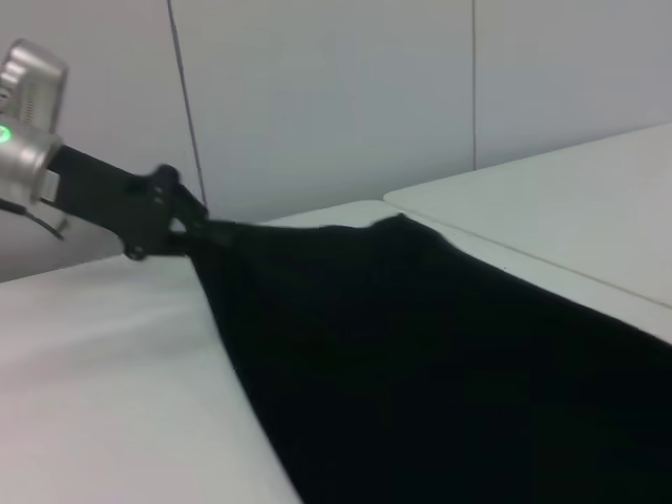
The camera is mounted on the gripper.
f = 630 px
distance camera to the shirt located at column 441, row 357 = 42.0 centimeters
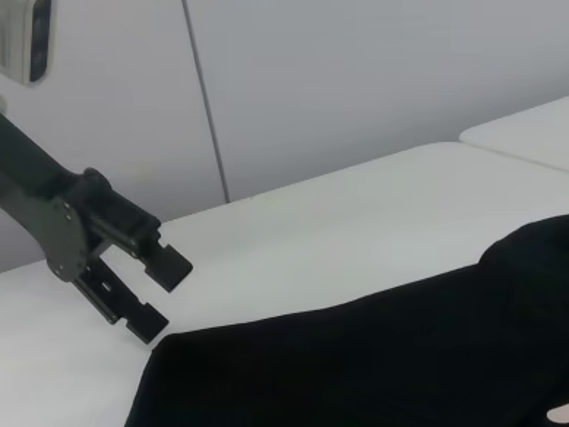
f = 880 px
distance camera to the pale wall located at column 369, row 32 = 82.8 centimeters
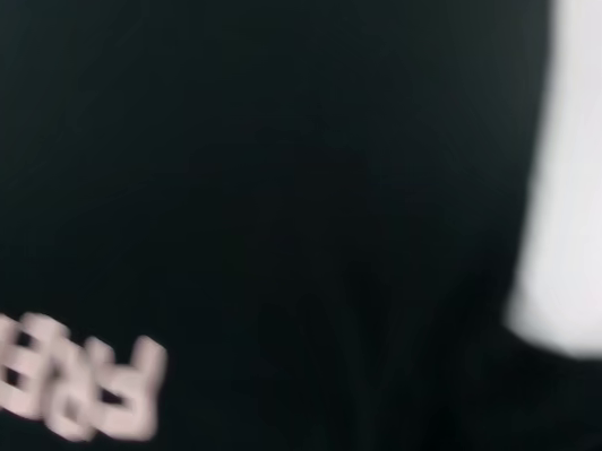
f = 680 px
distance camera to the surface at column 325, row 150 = 35.9 centimeters
